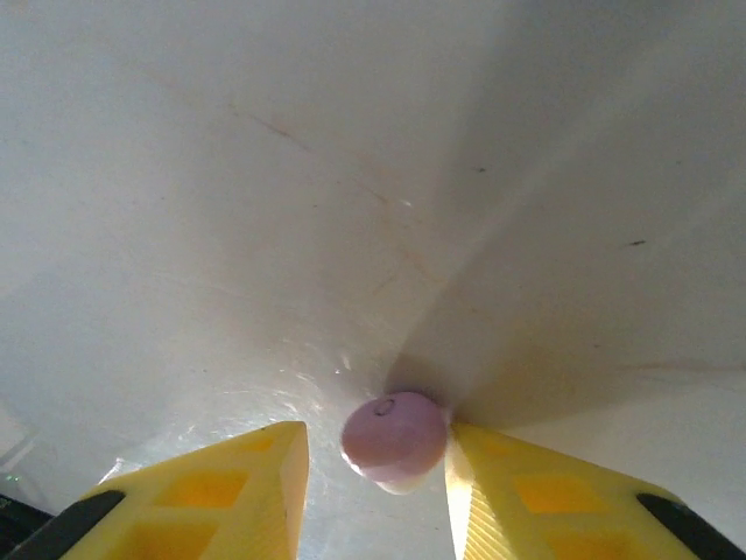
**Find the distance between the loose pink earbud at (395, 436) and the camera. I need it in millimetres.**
about 86 mm

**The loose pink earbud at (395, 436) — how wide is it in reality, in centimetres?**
about 1.9 cm

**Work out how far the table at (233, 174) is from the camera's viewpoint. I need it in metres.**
about 0.071 m

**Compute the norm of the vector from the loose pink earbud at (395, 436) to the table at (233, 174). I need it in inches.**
about 2.2 in

